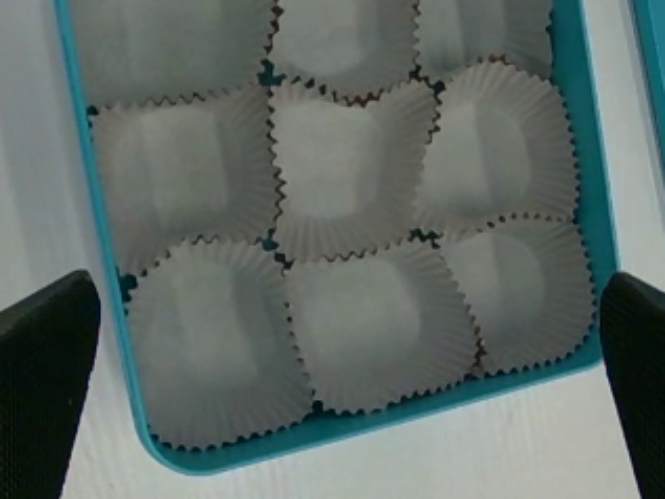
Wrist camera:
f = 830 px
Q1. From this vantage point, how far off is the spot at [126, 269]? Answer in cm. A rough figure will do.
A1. About 29 cm from the camera.

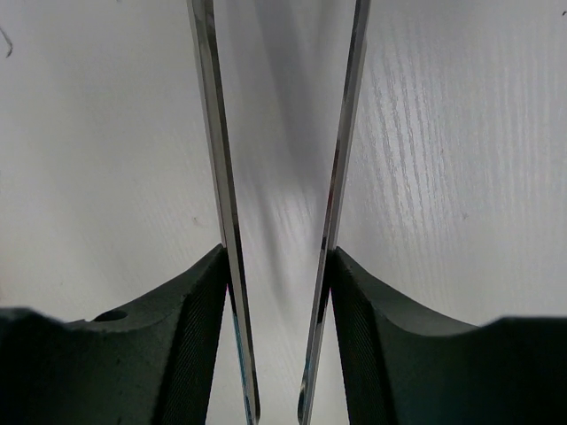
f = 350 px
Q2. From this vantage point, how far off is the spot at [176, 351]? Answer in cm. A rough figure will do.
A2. About 8 cm from the camera.

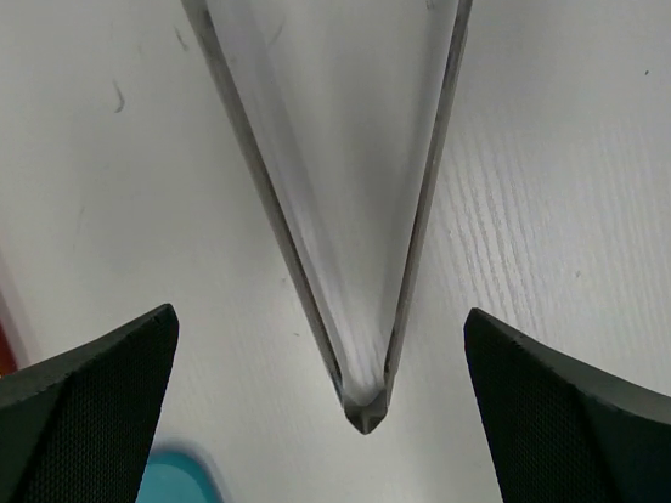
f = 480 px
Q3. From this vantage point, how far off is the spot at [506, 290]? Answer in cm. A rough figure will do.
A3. About 23 cm from the camera.

